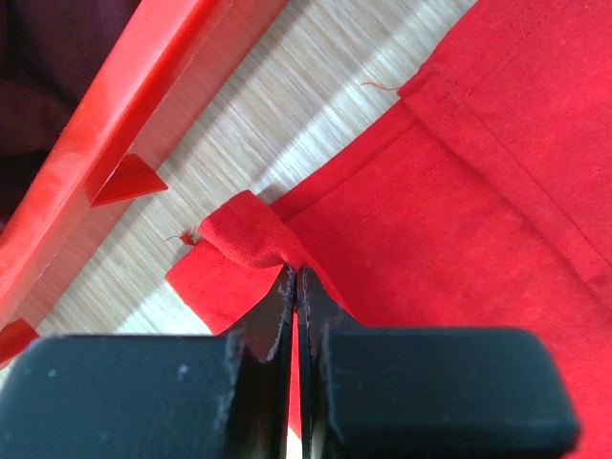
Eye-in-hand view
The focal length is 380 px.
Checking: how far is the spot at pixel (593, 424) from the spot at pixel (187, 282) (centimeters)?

roughly 19.4 centimeters

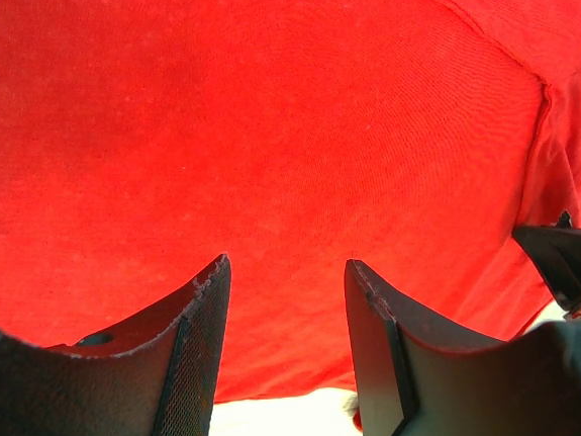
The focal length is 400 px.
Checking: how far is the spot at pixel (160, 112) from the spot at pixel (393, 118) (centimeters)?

roughly 13.4 centimeters

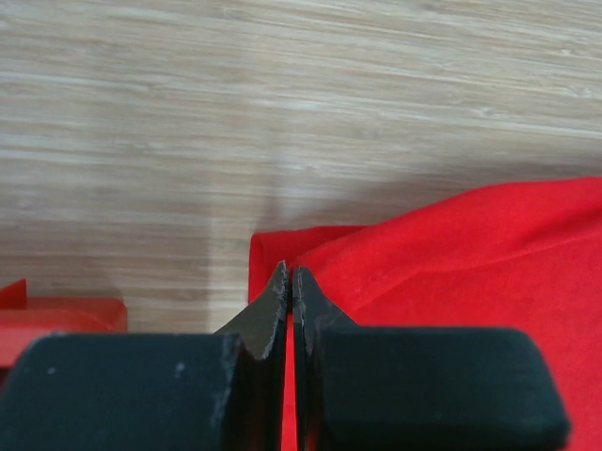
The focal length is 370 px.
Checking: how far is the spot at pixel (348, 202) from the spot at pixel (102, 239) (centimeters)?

roughly 12.6 centimeters

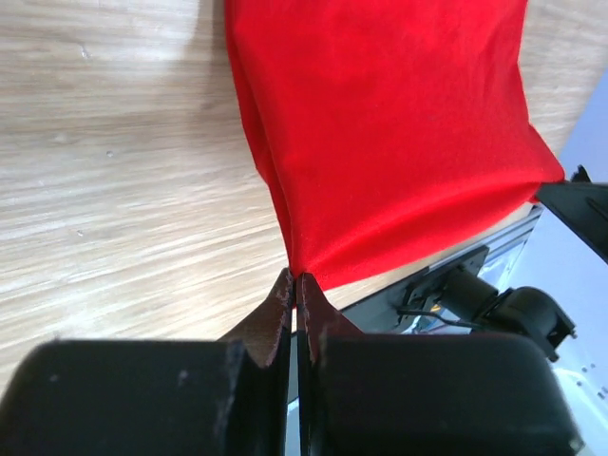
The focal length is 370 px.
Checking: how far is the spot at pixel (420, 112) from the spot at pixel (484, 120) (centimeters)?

roughly 5.9 centimeters

